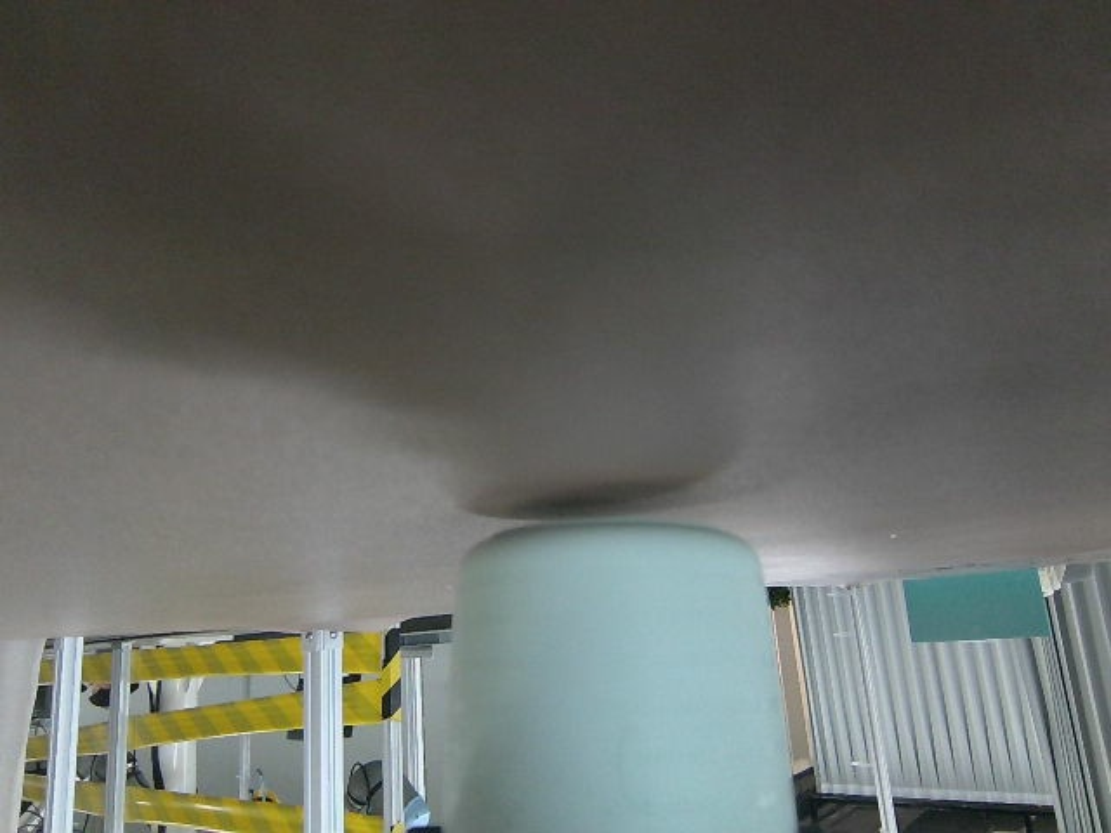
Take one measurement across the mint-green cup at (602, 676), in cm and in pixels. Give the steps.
Physical size ≈ 5.0 cm
Endpoints: (452, 676), (778, 676)
Size in the image = 778 - 452 = 326 px
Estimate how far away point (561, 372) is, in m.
0.073
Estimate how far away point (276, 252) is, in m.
0.047
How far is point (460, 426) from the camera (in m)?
0.089
